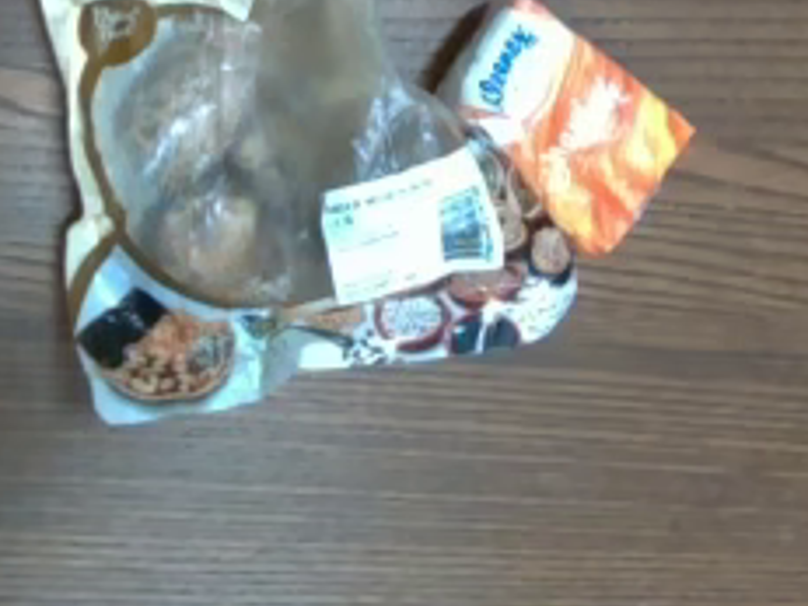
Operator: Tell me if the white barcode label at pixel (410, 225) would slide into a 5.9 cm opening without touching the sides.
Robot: yep
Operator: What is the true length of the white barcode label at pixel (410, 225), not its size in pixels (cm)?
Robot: ~4.7 cm
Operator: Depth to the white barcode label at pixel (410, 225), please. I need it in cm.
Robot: ~30.8 cm
